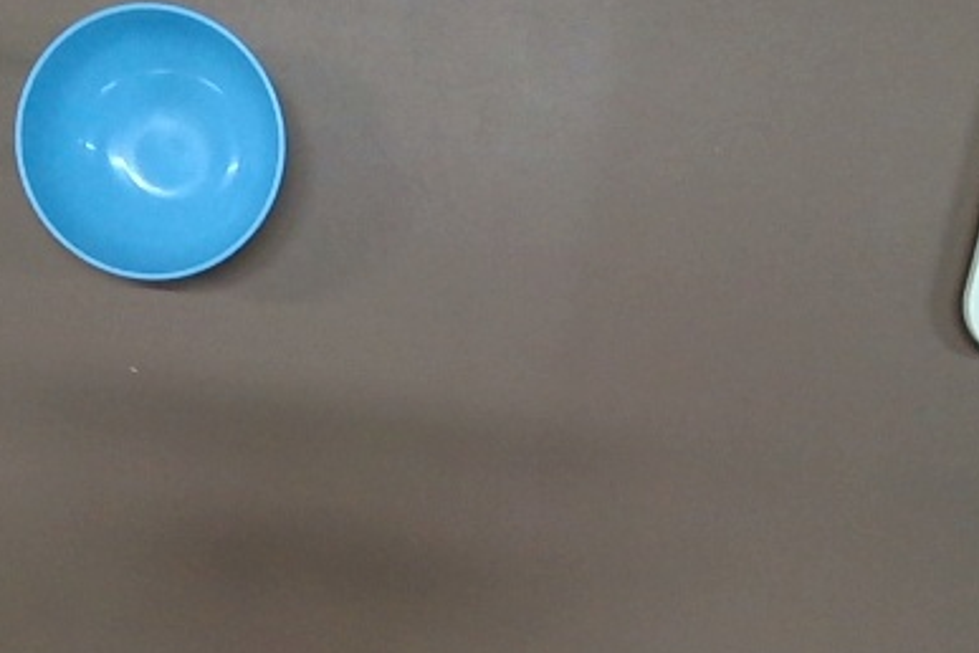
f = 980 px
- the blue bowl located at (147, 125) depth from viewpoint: 518 millimetres.
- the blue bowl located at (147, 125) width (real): 132 millimetres.
